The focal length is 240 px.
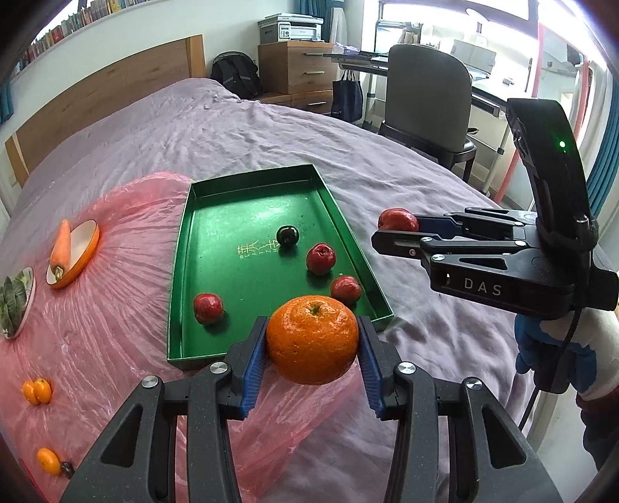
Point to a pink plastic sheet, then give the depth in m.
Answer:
[116, 310], 0.227 m

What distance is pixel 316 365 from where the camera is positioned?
0.088 m

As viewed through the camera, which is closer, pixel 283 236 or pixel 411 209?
pixel 283 236

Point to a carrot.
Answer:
[62,248]

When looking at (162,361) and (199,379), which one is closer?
(199,379)

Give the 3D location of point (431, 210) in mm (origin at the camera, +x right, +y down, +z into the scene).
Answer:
(197, -84, 347)

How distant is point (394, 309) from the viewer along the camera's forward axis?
24.4cm

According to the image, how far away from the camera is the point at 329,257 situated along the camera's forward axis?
26.0 cm

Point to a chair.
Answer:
[426, 97]

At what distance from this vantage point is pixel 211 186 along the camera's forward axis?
1.201 ft

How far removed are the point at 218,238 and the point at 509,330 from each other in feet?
1.339

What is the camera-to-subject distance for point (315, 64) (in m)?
1.261

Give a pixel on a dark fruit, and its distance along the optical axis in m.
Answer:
[287, 235], 0.290 m

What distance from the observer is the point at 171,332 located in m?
0.200

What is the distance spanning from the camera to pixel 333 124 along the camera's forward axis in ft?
1.916

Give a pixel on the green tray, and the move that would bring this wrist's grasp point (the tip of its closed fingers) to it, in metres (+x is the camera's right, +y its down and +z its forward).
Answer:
(232,217), offset (-0.118, -0.103, 0.211)

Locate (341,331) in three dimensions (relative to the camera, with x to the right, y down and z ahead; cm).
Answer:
(1.3, 2.9, 9.5)

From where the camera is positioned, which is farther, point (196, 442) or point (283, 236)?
point (283, 236)

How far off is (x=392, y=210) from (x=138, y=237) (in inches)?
14.51

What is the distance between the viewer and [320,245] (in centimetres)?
26.4

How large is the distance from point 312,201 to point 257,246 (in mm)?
122

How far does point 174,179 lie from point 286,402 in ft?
1.358
